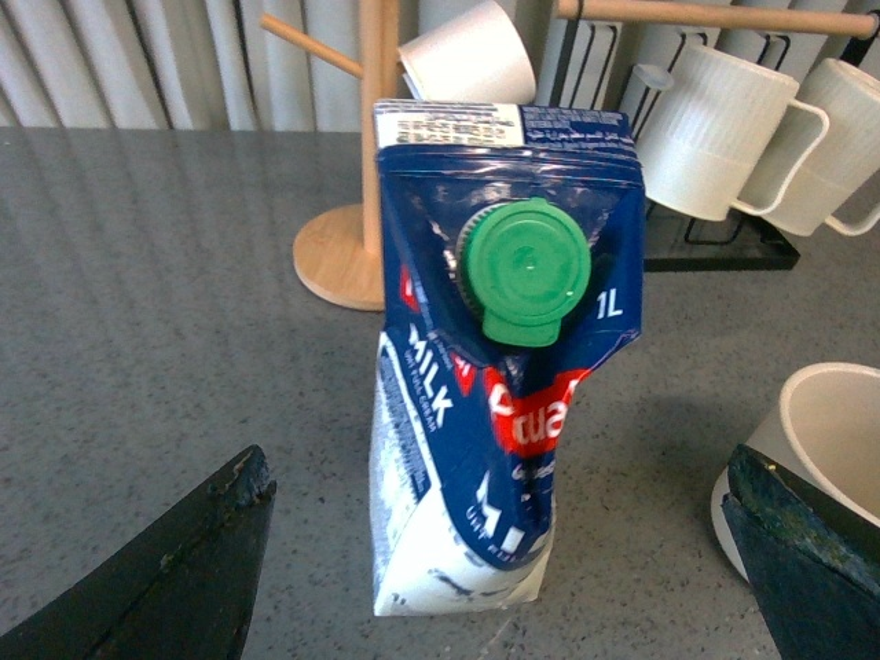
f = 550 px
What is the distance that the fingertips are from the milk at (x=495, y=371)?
0.9 inches
